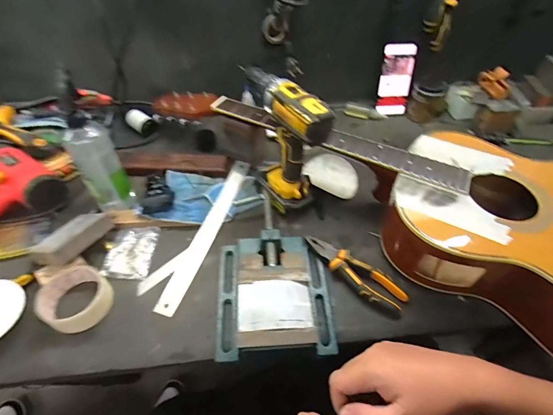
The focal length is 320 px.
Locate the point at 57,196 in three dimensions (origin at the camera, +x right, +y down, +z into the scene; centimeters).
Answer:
(-39.1, -2.0, 57.8)

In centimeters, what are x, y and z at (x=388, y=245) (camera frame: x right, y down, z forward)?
(18.6, 6.4, 53.6)

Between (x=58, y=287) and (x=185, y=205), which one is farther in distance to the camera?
(x=185, y=205)

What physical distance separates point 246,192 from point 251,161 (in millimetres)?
75

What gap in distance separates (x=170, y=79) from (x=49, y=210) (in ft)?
1.214

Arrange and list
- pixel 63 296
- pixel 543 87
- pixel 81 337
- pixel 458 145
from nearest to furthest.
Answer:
pixel 81 337 → pixel 63 296 → pixel 458 145 → pixel 543 87

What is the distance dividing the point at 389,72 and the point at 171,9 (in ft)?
1.670

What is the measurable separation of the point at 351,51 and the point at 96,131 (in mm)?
580

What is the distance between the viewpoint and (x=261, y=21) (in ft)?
2.219

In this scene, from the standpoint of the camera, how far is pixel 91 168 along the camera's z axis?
0.519m

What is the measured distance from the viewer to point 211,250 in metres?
0.552

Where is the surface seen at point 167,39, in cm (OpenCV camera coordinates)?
(-23.2, -35.6, 68.5)

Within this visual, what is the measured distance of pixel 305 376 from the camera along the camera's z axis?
0.555m

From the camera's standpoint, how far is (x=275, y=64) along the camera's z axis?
28.44 inches

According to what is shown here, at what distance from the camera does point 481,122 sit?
2.628 feet

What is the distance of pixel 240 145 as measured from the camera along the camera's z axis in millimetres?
662

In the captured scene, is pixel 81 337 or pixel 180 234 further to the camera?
pixel 180 234

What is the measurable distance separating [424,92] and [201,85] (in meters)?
0.525

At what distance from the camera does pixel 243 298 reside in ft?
1.432

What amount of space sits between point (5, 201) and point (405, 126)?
83.7 cm

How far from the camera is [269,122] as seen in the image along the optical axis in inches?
23.35

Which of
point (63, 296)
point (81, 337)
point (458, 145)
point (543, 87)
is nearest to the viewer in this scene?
point (81, 337)

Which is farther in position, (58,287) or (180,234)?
(180,234)
